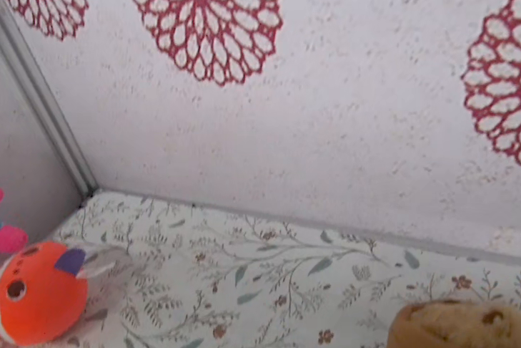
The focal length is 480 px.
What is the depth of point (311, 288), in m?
0.53
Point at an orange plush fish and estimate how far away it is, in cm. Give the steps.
Location: (28, 298)
Edge pixels: (13, 255), (36, 343)
Size in the image = sqrt((36 - 13)**2 + (343 - 255)**2) = 91 px
True size ~ 9.8 cm
Depth = focal length * true size / size in the image = 480 * 9.8 / 91 = 51.7 cm
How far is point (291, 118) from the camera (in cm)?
56.9
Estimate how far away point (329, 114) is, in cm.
54.0
